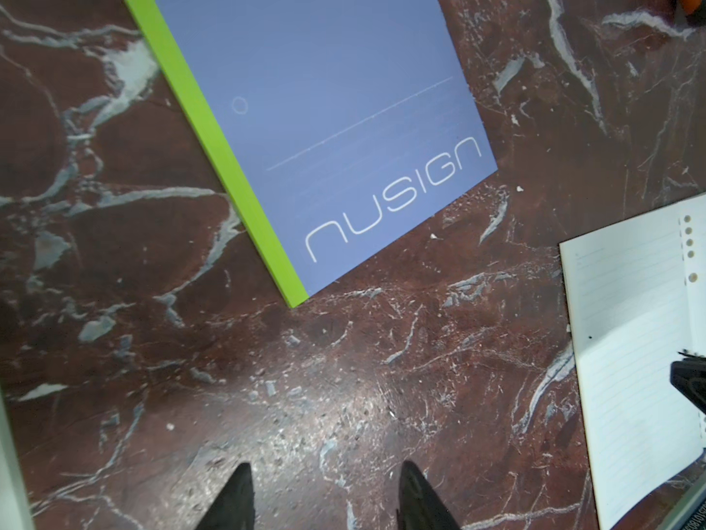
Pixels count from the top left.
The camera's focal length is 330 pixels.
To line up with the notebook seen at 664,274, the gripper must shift right.
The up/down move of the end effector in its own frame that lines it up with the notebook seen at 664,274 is 0.02 m down.
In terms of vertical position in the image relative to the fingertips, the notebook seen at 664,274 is further up.
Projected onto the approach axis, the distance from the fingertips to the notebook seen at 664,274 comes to 0.18 m.
